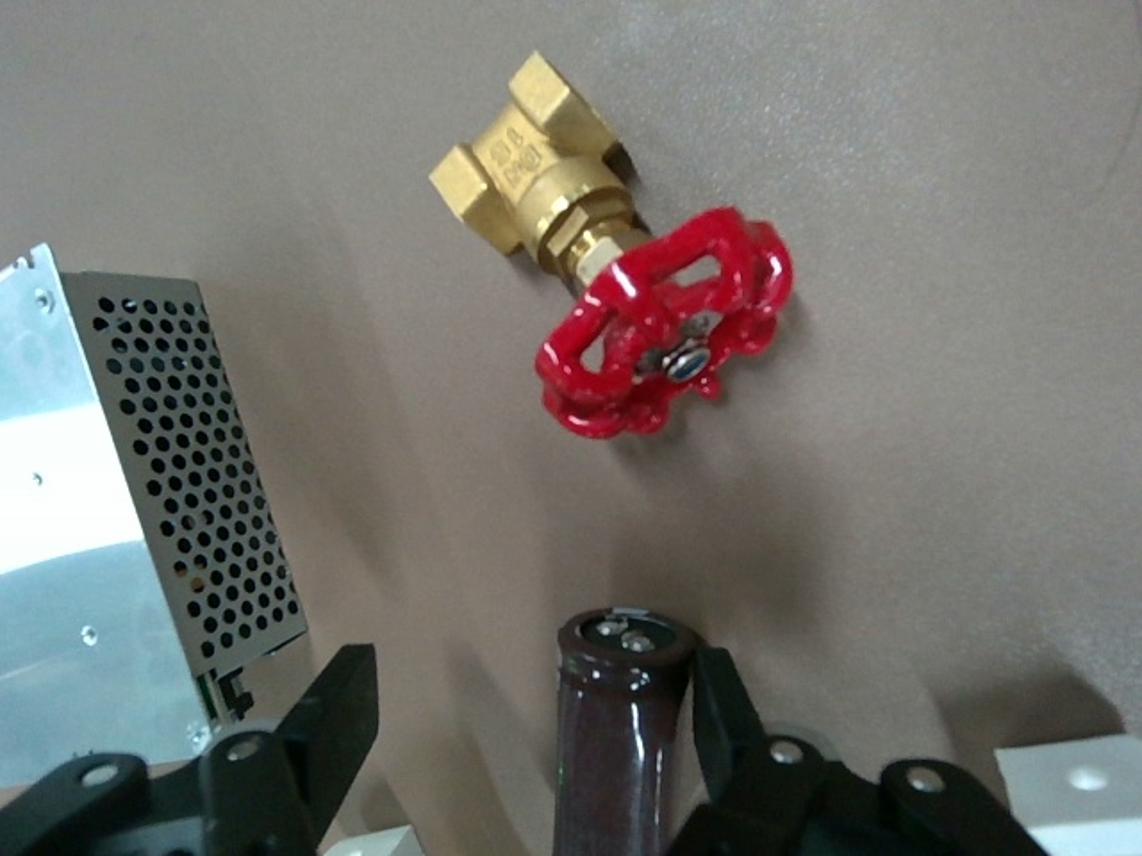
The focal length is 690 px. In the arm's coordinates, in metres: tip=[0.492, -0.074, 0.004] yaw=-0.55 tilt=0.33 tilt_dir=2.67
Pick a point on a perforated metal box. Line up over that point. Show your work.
Perforated metal box: at (161, 518)
Spot straight below the gripper: (550, 675)
Gap right in the picture ≈ -0.089 m
Gap up in the picture ≈ 0.043 m
Picture right, in the arm's axes = (cos(yaw), sin(yaw)) = (cos(-0.55), sin(-0.55)) = (0.853, -0.523)
Picture up, in the arm's axes = (-sin(yaw), cos(yaw)) = (0.523, 0.853)
Move = gap right × picture right + gap up × picture up = -0.089 × (0.853, -0.523) + 0.043 × (0.523, 0.853) = (-0.053, 0.083) m
Goal = tip + move = (0.492, -0.074) + (-0.053, 0.083) = (0.439, 0.009) m
Distance to move = √((-0.053)² + 0.083²) = 0.098 m
Lined up to begin with (within 0.02 m)? 0.098 ≥ 0.02, so no
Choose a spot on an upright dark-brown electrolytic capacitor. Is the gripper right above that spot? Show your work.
Upright dark-brown electrolytic capacitor: at (616, 749)
Spot straight below the gripper: (550, 675)
Gap right in the picture ≈ 0.025 m
Gap up in the picture ≈ -0.001 m
Picture right, in the arm's axes = (cos(yaw), sin(yaw)) = (cos(-0.55), sin(-0.55)) = (0.853, -0.523)
Picture up, in the arm's axes = (-sin(yaw), cos(yaw)) = (0.523, 0.853)
Move = gap right × picture right + gap up × picture up = 0.025 × (0.853, -0.523) + (-0.001) × (0.523, 0.853) = (0.021, -0.014) m
Goal = tip + move = (0.492, -0.074) + (0.021, -0.014) = (0.513, -0.088) m
Distance to move = √(0.021² + (-0.014)²) = 0.025 m
Lined up (within 0.02 m)? 0.025 ≥ 0.02, so no
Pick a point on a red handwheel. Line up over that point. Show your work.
Red handwheel: at (661, 321)
Spot straight below the gripper: (550, 675)
Gap right in the picture ≈ 0.039 m
Gap up in the picture ≈ 0.085 m
Picture right, in the arm's axes = (cos(yaw), sin(yaw)) = (cos(-0.55), sin(-0.55)) = (0.853, -0.523)
Picture up, in the arm's axes = (-sin(yaw), cos(yaw)) = (0.523, 0.853)
Move = gap right × picture right + gap up × picture up = 0.039 × (0.853, -0.523) + 0.085 × (0.523, 0.853) = (0.078, 0.052) m
Goal = tip + move = (0.492, -0.074) + (0.078, 0.052) = (0.570, -0.022) m
Distance to move = √(0.078² + 0.052²) = 0.094 m
Lined up to begin with (within 0.02 m)? 0.094 ≥ 0.02, so no
